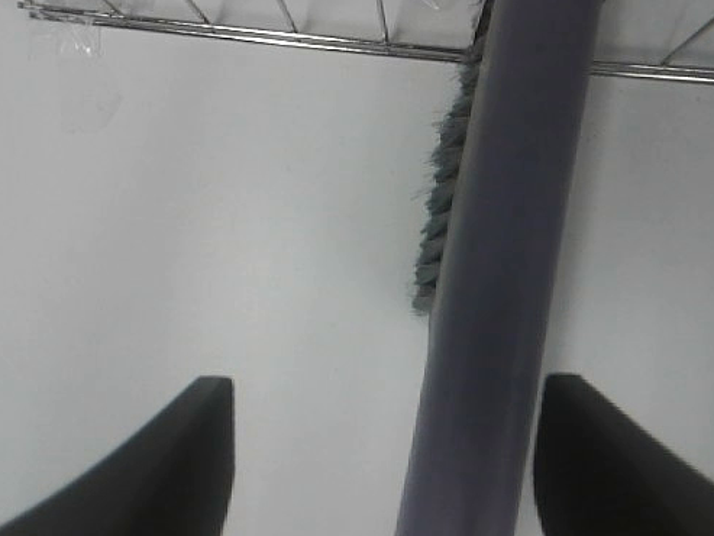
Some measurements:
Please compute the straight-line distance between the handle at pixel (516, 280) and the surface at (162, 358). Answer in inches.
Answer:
Approximately 7.1 in
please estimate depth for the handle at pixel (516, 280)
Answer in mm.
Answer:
Approximately 181 mm
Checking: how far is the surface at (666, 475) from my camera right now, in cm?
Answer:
Approximately 8.6 cm
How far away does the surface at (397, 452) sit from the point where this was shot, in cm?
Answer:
Approximately 30.4 cm
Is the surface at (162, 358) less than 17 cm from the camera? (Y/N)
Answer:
N
